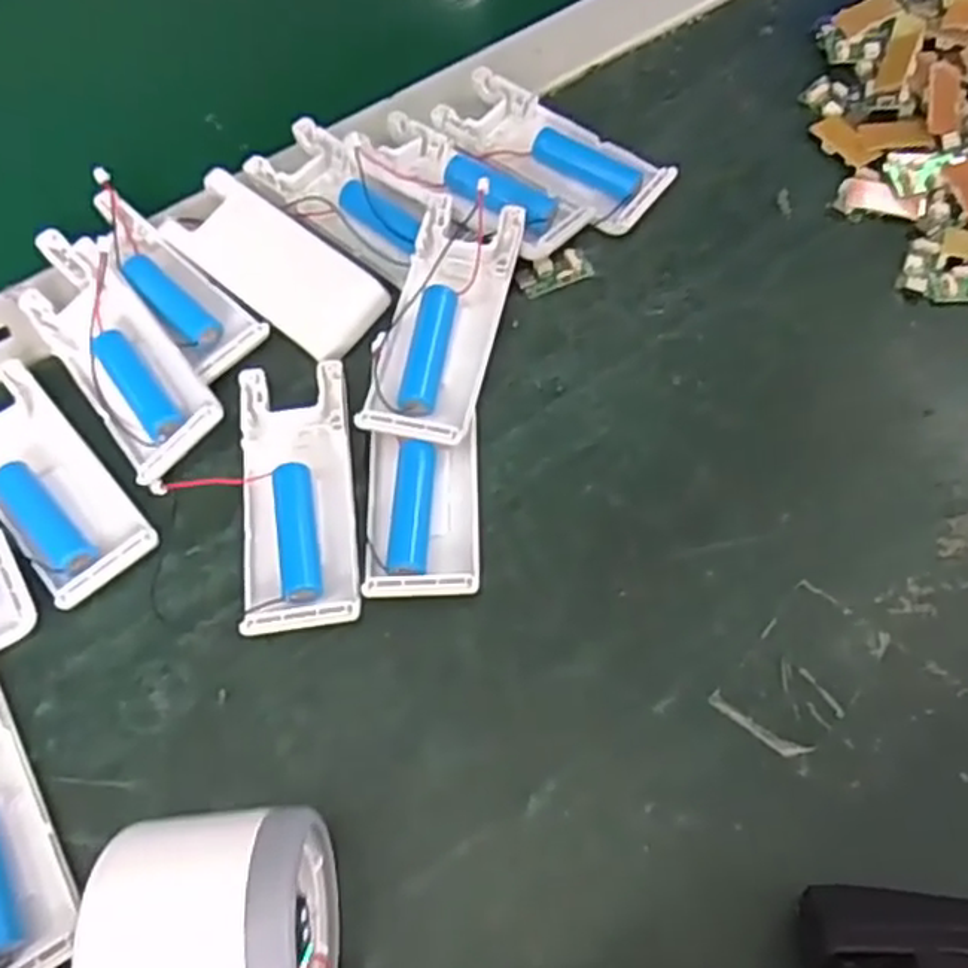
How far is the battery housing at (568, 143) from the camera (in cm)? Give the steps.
Edges: (434, 107), (643, 217)
Actual span ≈ 10.4 cm
Span in the image = √((643 − 434)² + (217 − 107)²) = 236 px
Focal length ≈ 920 px
Distance = focal length × actual span ÷ span in the image = 920 × 10.4 ÷ 236 = 40.5 cm
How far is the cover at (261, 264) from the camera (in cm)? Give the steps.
Edges: (204, 181), (379, 318)
Actual span ≈ 9.0 cm
Span in the image = √((379 − 204)² + (318 − 181)²) = 222 px
Distance = focal length × actual span ÷ span in the image = 920 × 9.0 ÷ 222 = 37.3 cm
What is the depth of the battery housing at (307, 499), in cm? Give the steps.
Edges: (261, 368), (276, 633)
Actual span ≈ 9.5 cm
Span in the image = √((276 − 261)² + (633 − 368)²) = 265 px
Distance = focal length × actual span ÷ span in the image = 920 × 9.5 ÷ 265 = 33.0 cm
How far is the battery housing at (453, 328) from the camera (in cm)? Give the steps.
Edges: (448, 196), (382, 434)
Actual span ≈ 9.3 cm
Span in the image = √((448 − 382)² + (434 − 196)²) = 247 px
Distance = focal length × actual span ÷ span in the image = 920 × 9.3 ÷ 247 = 34.6 cm
